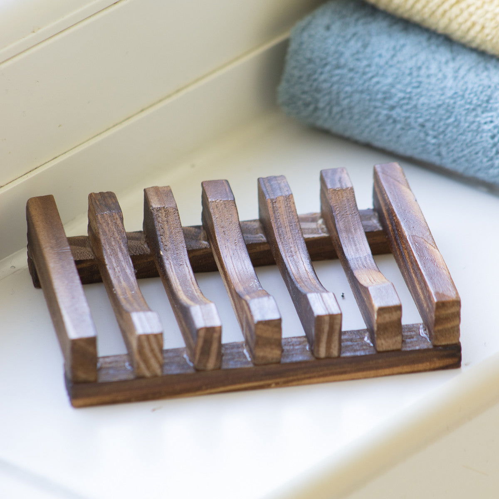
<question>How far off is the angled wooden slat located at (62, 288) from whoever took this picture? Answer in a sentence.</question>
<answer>Measured from the camera, the angled wooden slat located at (62, 288) is 0.290 meters away.</answer>
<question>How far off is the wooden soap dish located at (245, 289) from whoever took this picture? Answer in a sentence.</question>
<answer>Measured from the camera, the wooden soap dish located at (245, 289) is 0.298 meters away.</answer>
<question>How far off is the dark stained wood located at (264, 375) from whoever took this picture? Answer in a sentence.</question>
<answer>Measured from the camera, the dark stained wood located at (264, 375) is 0.293 meters away.</answer>
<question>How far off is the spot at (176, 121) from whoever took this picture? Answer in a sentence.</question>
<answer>Measured from the camera, the spot at (176, 121) is 0.384 meters away.</answer>
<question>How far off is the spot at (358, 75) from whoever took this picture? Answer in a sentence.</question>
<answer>Measured from the camera, the spot at (358, 75) is 0.381 meters away.</answer>
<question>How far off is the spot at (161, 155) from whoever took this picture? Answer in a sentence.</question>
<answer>Measured from the camera, the spot at (161, 155) is 0.384 meters away.</answer>
